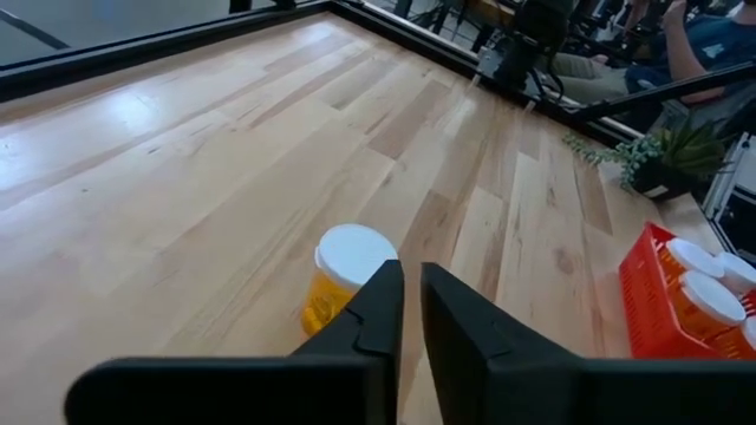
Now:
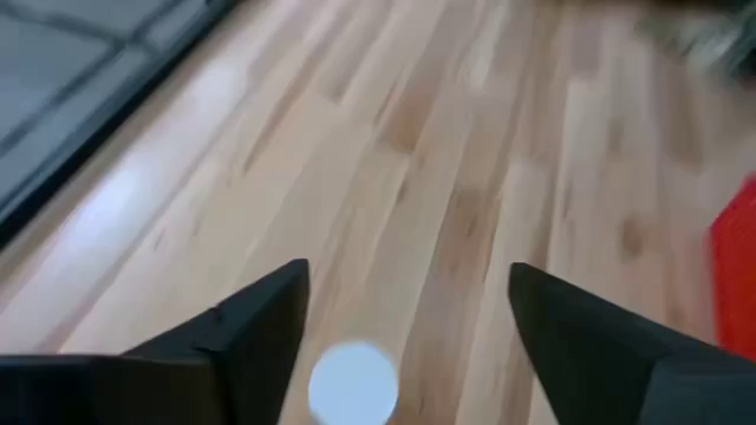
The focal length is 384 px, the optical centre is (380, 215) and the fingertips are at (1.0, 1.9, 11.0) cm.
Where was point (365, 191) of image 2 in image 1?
[355, 172]
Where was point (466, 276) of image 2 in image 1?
[436, 250]
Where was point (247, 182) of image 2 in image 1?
[251, 135]
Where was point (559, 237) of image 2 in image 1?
[510, 245]
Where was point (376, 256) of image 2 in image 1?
[360, 217]
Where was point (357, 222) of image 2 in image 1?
[345, 190]
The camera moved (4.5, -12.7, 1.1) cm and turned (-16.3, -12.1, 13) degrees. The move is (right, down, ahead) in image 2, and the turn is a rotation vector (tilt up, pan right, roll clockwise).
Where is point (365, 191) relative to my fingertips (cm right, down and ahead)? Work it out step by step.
In image 1: (355, 172)
Lens distortion: small
With the camera's turn undone = (355, 172) rotated by (16.3, 12.1, -13) degrees = (415, 52)
Parallax in y = 52 - 191 = -139 px
Pixels from centre = 52 - 215 = -163 px
Depth = (focal length * move down - pixels from centre * move ahead) / parallax = (384 * (-12.7) - (-163) * 1.1) / (-139) = (-4876.8 - (-179.3)) / (-139) = -4697.5 / (-139) = 33.8 cm
Right of the camera = (x - centre x) * depth / focal length = (365 - 380) * 33.8 / 384 = -1.3 cm
Down from the camera = (y - centre y) * depth / focal length = (191 - 215) * 33.8 / 384 = -2.1 cm
From the fingertips = (right, down, depth) - fingertips = (-1.3, -2.1, 33.8) - (1.0, 1.9, 11.0) = (-2.3, -4.0, 22.8) cm
Would closing now pinch that exact spot? no
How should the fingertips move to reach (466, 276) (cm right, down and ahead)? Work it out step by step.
In image 1: (436, 250)
Lens distortion: small
With the camera's turn undone = (436, 250) rotated by (16.3, 12.1, -13) degrees = (519, 115)
Parallax in y = 115 - 276 = -161 px
Pixels from centre = 115 - 215 = -100 px
Depth = (focal length * move down - pixels from centre * move ahead) / parallax = (384 * (-12.7) - (-100) * 1.1) / (-161) = (-4876.8 - (-110)) / (-161) = -4766.8 / (-161) = 29.6 cm
Right of the camera = (x - centre x) * depth / focal length = (466 - 380) * 29.6 / 384 = 6.6 cm
Down from the camera = (y - centre y) * depth / focal length = (276 - 215) * 29.6 / 384 = 4.7 cm
From the fingertips = (right, down, depth) - fingertips = (6.6, 4.7, 29.6) - (1.0, 1.9, 11.0) = (5.6, 2.8, 18.6) cm
Would closing now pinch that exact spot? no
